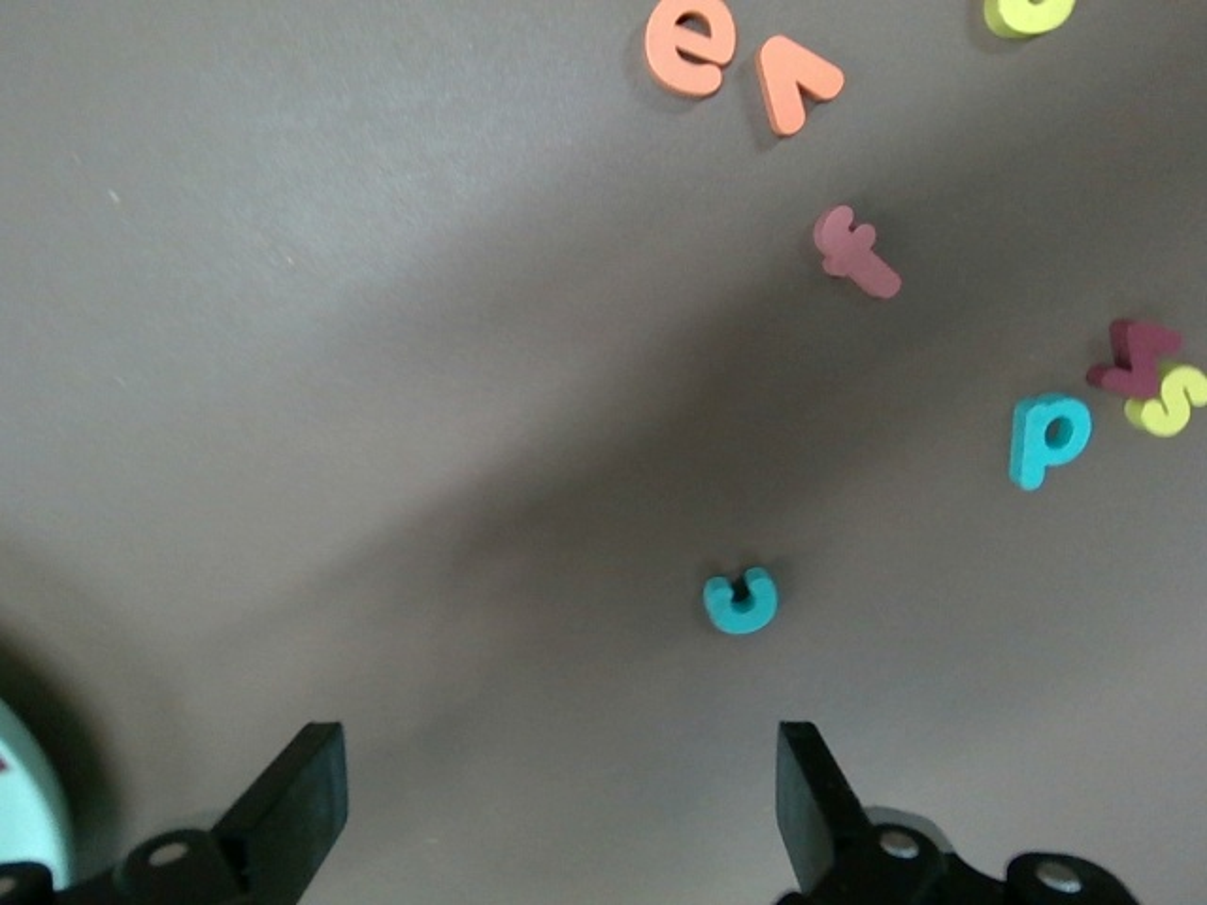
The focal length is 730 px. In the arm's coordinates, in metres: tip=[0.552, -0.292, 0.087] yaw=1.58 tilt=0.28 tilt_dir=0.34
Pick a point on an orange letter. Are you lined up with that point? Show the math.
Orange letter: pixel (672, 46)
Where the gripper would land: (552, 551)
Error right in the picture ≈ 0.038 m
Error up in the picture ≈ 0.153 m
Picture right, in the arm's axes = (cos(yaw), sin(yaw)) = (cos(1.58), sin(1.58)) = (-0.009, 1.000)
Picture up, in the arm's axes = (-sin(yaw), cos(yaw)) = (-1.000, -0.009)
Move = error right * picture right + error up * picture up = 0.038 * (-0.009, 1.000) + 0.153 * (-1.000, -0.009) = (-0.153, 0.037) m
New position = tip + move = (0.552, -0.292) + (-0.153, 0.037) = (0.399, -0.255) m
Length of the move = sqrt((-0.153)^2 + 0.037^2) = 0.157 m
Lined up (within 0.02 m)? 0.157 >= 0.02, so no
